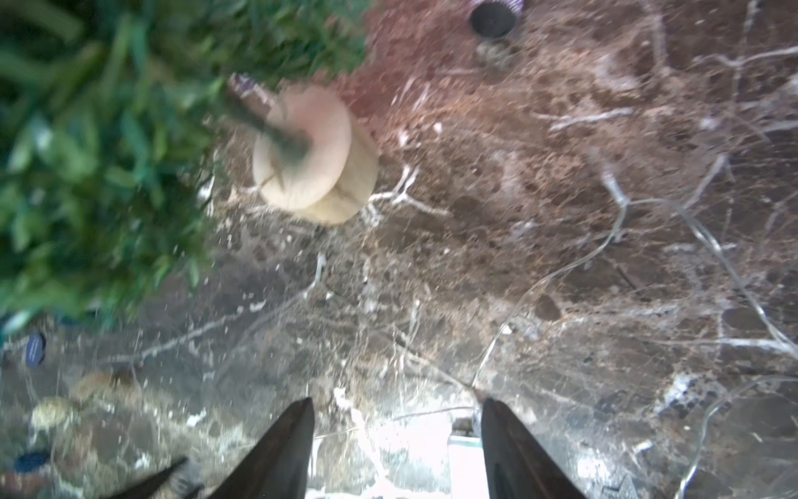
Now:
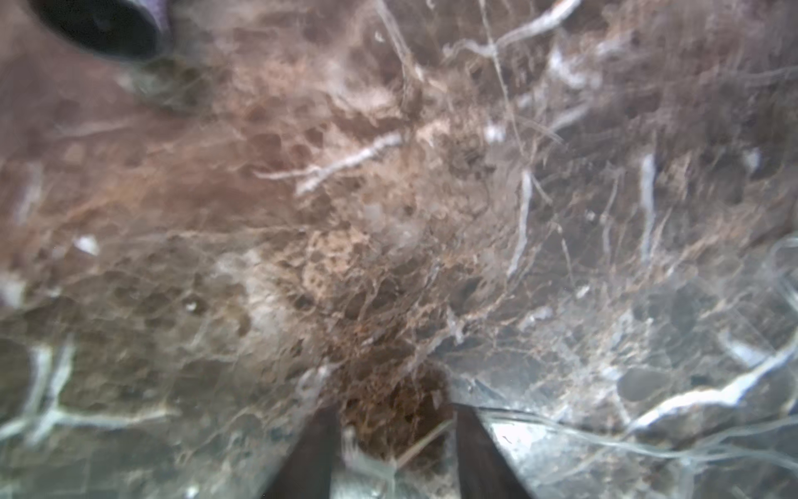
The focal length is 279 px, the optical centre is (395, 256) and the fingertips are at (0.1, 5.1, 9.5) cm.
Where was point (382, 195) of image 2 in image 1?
[603, 143]
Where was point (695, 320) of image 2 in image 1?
out of view
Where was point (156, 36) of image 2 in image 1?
[513, 26]
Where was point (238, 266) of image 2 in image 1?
[503, 158]
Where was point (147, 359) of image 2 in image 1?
[446, 187]
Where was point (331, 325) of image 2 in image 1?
[541, 203]
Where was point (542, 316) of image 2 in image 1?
[685, 249]
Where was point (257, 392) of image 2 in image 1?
[491, 221]
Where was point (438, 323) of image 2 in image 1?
[607, 226]
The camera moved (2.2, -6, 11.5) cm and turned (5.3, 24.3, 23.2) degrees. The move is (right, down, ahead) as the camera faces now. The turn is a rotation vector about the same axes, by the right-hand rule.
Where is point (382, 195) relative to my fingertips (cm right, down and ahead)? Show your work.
Same point in image 1: (603, 143)
Lens distortion: small, but non-square pixels can throw off triangulation
Depth by eye: about 11.3 cm
Right of the camera: about -0.5 cm
Down from the camera: about -2.3 cm
From the fingertips = (right, down, depth) - fingertips = (-0.5, -2.3, 11.3) - (0.1, 5.1, 9.5) = (-0.6, -7.4, 1.8) cm
Would closing now pinch that exact spot? no
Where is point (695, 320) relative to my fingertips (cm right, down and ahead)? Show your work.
Same point in image 1: out of view, so can't triangulate
Depth by eye: about 10.9 cm
Right of the camera: about 11.8 cm
Down from the camera: about 2.3 cm
From the fingertips = (right, down, depth) - fingertips = (11.8, 2.3, 10.9) - (0.1, 5.1, 9.5) = (11.7, -2.8, 1.4) cm
Would closing now pinch that exact spot? no
